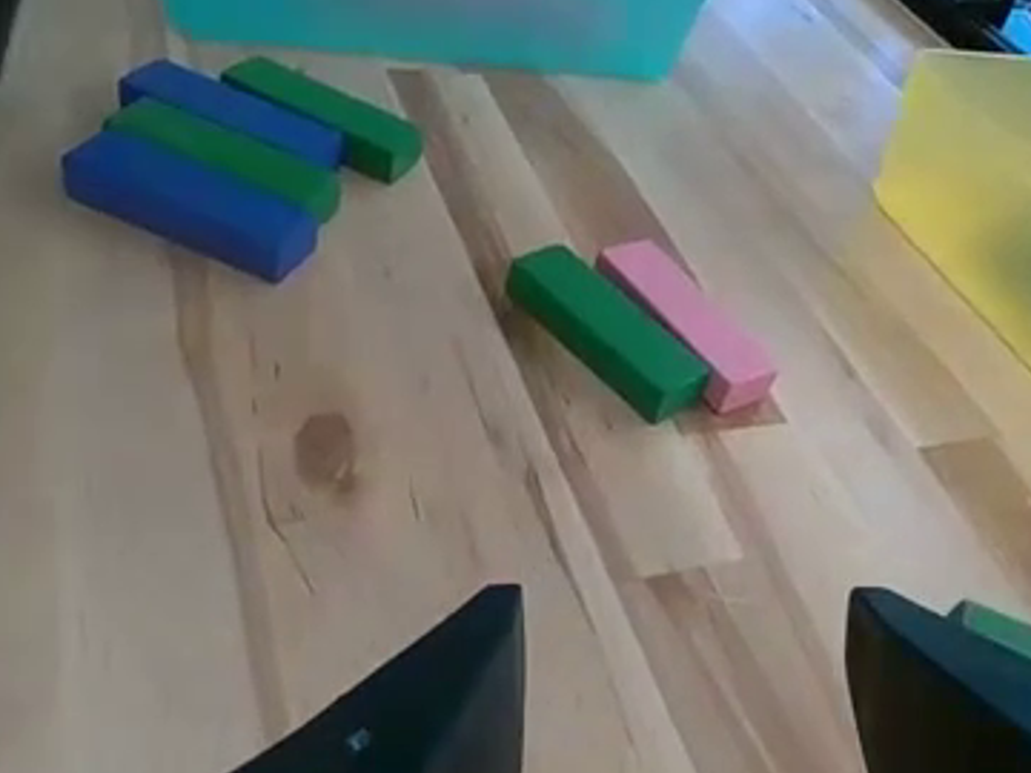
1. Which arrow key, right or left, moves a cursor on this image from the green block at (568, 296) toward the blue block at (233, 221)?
left
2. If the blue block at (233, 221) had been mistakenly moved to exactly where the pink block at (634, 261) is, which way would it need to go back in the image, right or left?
left
